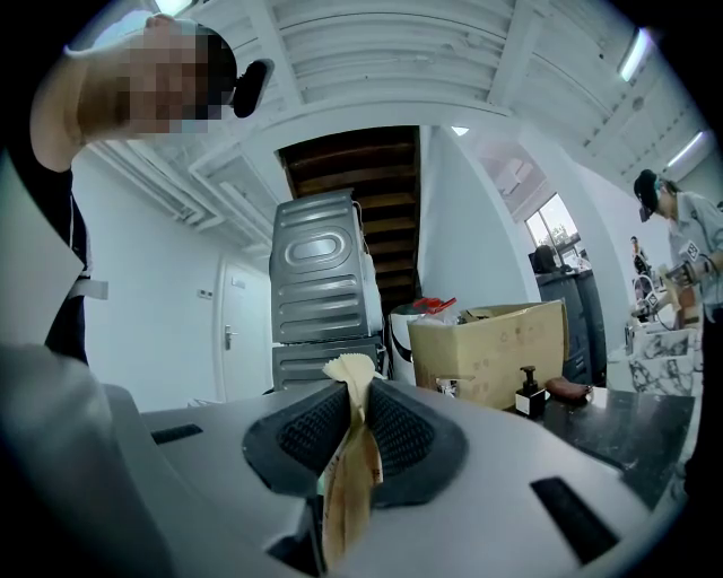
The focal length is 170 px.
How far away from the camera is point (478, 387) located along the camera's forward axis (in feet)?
1.339

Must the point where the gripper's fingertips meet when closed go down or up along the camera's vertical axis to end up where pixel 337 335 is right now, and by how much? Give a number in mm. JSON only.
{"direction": "down", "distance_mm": 135}

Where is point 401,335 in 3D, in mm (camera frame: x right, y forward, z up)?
(334, 1403, -364)

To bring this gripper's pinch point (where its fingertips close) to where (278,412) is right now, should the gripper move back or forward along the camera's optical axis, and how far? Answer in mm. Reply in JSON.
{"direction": "back", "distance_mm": 47}

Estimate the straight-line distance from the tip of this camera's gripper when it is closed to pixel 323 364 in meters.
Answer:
0.673

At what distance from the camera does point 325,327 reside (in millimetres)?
741

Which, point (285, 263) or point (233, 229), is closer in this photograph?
point (285, 263)

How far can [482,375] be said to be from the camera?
0.414 meters

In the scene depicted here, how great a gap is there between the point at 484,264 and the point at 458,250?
1.128 feet

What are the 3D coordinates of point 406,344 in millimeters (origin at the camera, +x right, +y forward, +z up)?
(361, 1349, -428)

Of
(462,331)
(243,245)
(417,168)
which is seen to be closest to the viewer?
(462,331)

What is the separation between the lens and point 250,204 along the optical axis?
1.495 meters

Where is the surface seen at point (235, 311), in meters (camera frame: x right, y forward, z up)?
(-1.755, 2.050, -0.251)

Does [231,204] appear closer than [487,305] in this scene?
No

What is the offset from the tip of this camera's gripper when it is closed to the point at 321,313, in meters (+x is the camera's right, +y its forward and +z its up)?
(-0.177, 0.650, -0.039)

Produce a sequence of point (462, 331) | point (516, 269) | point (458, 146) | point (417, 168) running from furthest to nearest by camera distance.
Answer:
point (417, 168)
point (458, 146)
point (516, 269)
point (462, 331)

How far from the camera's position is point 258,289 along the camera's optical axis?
2.600m

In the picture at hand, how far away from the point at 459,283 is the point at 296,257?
50.20 inches

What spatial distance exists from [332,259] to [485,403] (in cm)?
82.9

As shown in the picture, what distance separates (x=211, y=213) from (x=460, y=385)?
2.441 metres

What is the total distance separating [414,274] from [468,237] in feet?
3.869

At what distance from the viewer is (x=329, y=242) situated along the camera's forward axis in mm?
831

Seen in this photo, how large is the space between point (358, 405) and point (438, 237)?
1822 millimetres

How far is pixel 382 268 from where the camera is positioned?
86.35 inches

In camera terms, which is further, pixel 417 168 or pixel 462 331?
pixel 417 168

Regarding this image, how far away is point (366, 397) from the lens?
9.7 centimetres

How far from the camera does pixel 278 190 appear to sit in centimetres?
146.9
